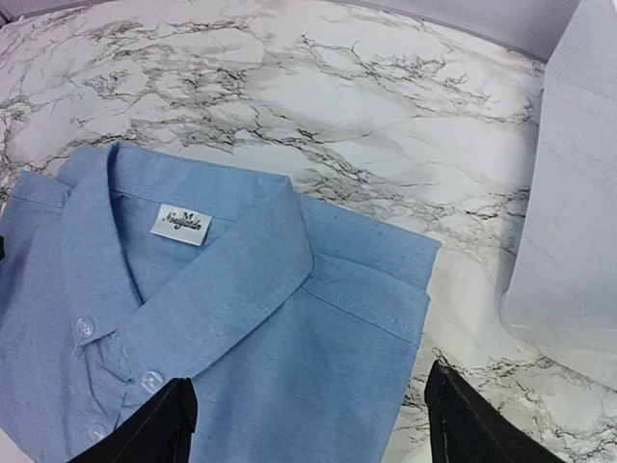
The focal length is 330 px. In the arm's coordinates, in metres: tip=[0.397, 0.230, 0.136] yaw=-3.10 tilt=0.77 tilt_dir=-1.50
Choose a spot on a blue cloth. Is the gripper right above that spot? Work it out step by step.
Blue cloth: at (290, 317)
Where the gripper would land: (307, 374)
Error right in the image: about -0.008 m
Error up in the image: about 0.028 m
Image right, in the arm's axes = (cos(yaw), sin(yaw)) = (cos(-3.10), sin(-3.10)) = (-0.999, -0.042)
Image up, in the arm's axes = (-sin(yaw), cos(yaw)) = (0.042, -0.999)
Move = error right * image right + error up * image up = -0.008 * (-0.999, -0.042) + 0.028 * (0.042, -0.999) = (0.009, -0.028) m
New position = tip + move = (0.397, 0.230) + (0.009, -0.028) = (0.406, 0.202) m
Distance to move = sqrt(0.009^2 + (-0.028)^2) = 0.029 m
Lined up (within 0.02 m)? 0.029 >= 0.02, so no
